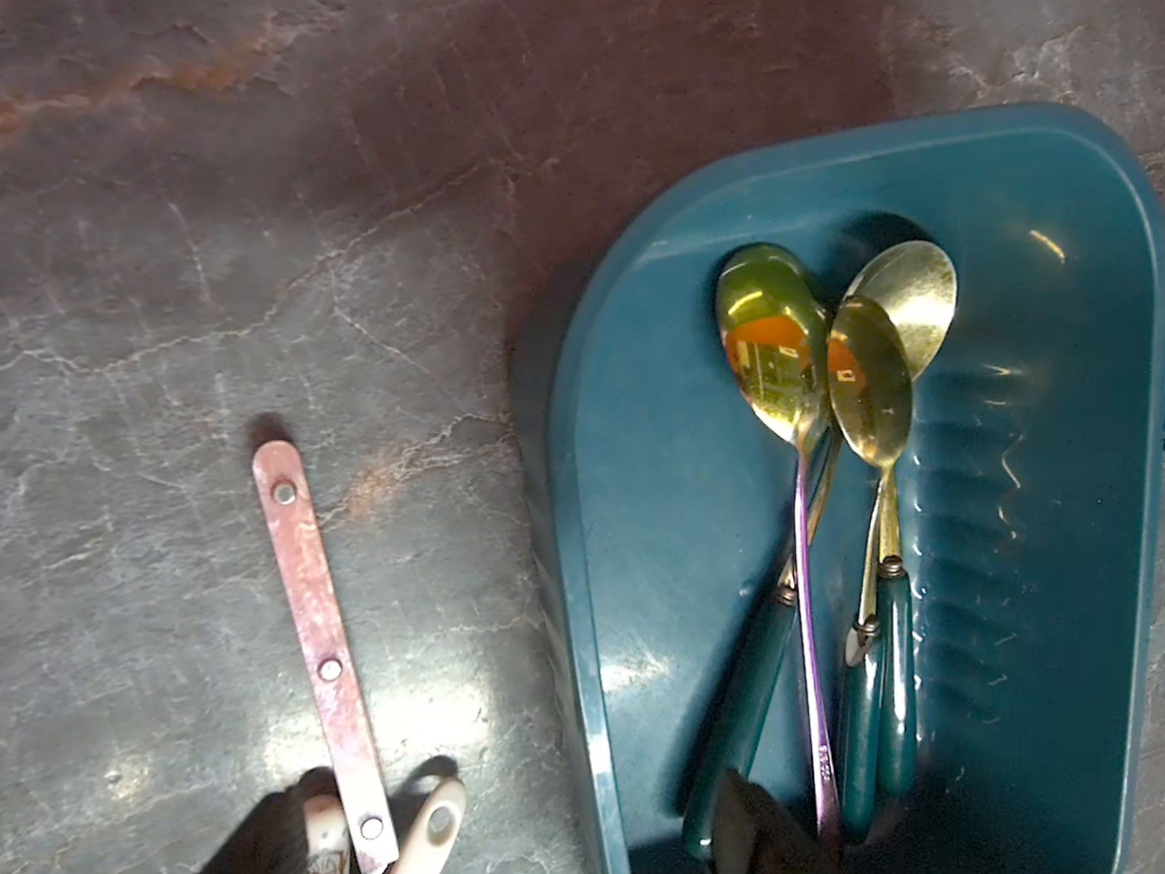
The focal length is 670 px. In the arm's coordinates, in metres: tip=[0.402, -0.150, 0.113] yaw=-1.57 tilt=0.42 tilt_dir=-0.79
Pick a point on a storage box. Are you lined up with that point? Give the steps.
Storage box: pixel (1046, 467)
Spot straight below the gripper: (407, 569)
Offset right in the image: about 0.186 m
Offset up in the image: about 0.022 m
Image right, in the arm's axes = (cos(yaw), sin(yaw)) = (cos(-1.57), sin(-1.57)) = (0.001, -1.000)
Image up, in the arm's axes = (-sin(yaw), cos(yaw)) = (1.000, 0.001)
Move = offset right * image right + offset up * image up = 0.186 * (0.001, -1.000) + 0.022 * (1.000, 0.001) = (0.022, -0.186) m
Target = tip + move = (0.402, -0.150) + (0.022, -0.186) = (0.424, -0.336) m
Distance to move = sqrt(0.022^2 + (-0.186)^2) = 0.187 m
Lined up (within 0.02 m)? 0.187 >= 0.02, so no
